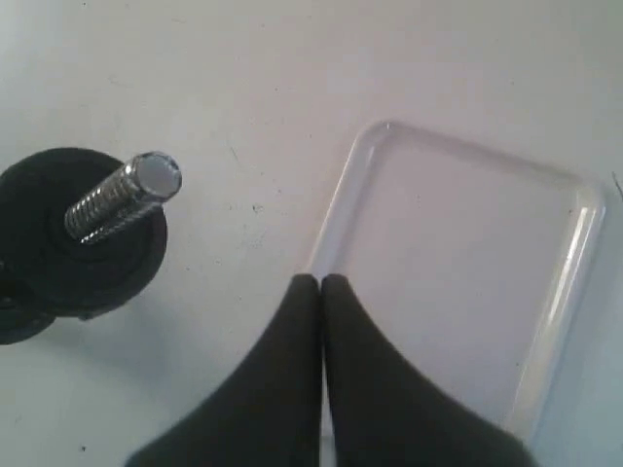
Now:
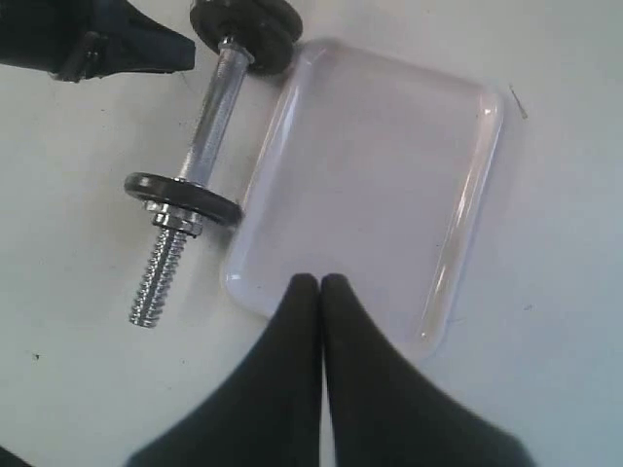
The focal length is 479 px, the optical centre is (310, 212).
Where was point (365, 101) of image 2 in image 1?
[434, 189]
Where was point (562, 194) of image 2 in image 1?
out of view
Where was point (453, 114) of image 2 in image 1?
[540, 208]
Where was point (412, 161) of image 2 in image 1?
[488, 264]
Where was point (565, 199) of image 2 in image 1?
out of view
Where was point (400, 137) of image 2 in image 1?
[475, 234]
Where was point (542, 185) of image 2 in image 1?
out of view
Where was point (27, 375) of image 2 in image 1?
out of view
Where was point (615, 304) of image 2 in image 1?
out of view
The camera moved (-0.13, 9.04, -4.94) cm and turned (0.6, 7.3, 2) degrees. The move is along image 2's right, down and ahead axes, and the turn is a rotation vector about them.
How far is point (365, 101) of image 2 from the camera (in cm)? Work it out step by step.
Same point in image 1: (434, 189)
Lens distortion: small
With the camera's turn undone = (434, 189) rotated by (-0.6, -7.3, -2) degrees = (370, 191)
Disparity in y = 191 - 101 = 90 px
Pixels from centre = 191 - 212 = -21 px
Depth = (focal length * move down - pixels from centre * move ahead) / disparity = (479 * 9.04 - (-21) * (-4.94)) / 90 = (4330.16 - 103.74) / 90 = 4226.42 / 90 = 47.0 cm
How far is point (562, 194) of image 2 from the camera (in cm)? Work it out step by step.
Same point in image 1: out of view, so can't triangulate
Depth by eye ~ 44.8 cm
